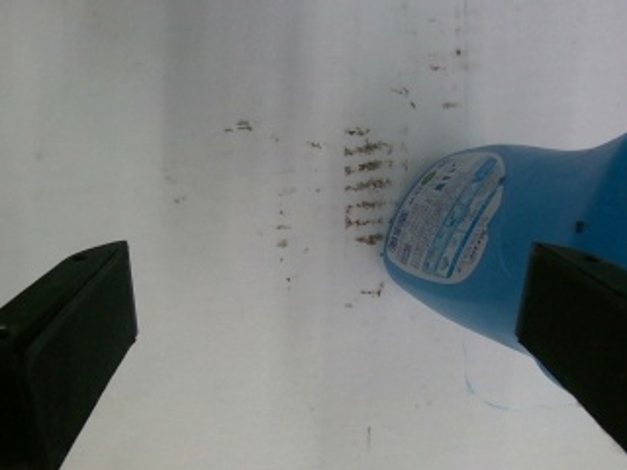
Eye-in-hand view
Find out if the light-blue bottle near x=545, y=230 is farther than 8.6 cm from the camera
(yes/no)
Answer:
Yes
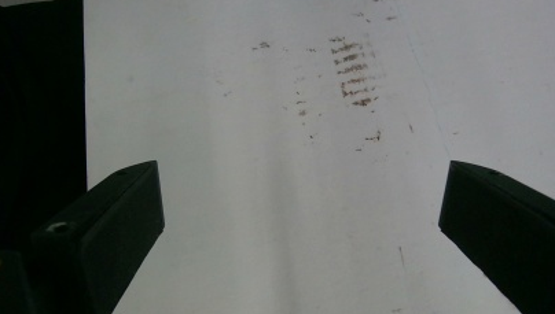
Find out if the spot at pixel x=394, y=157 is farther than 40 cm from the camera
(yes/no)
Answer:
No
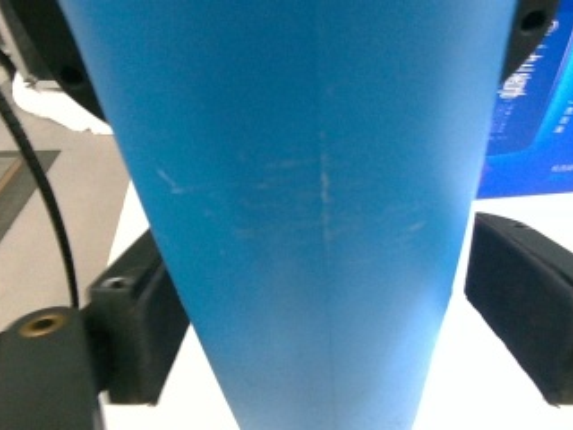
Find out if the spot at pixel x=45, y=153 is farther than 400 cm from the camera
(yes/no)
Answer:
No
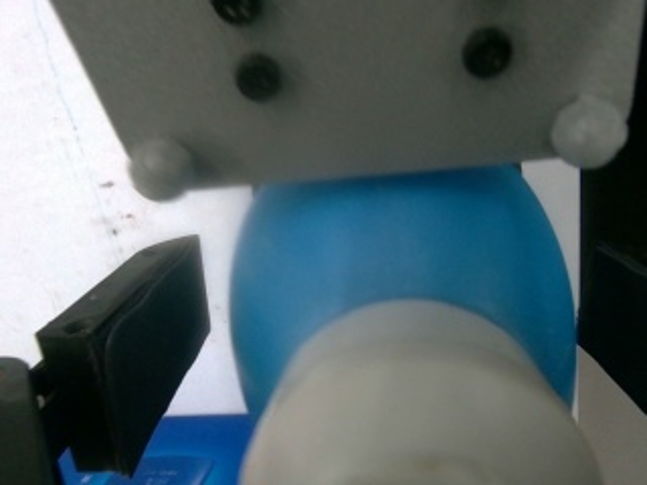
Find out if the spot at pixel x=205, y=451 is farther than 15 cm from the camera
(yes/no)
Answer:
Yes
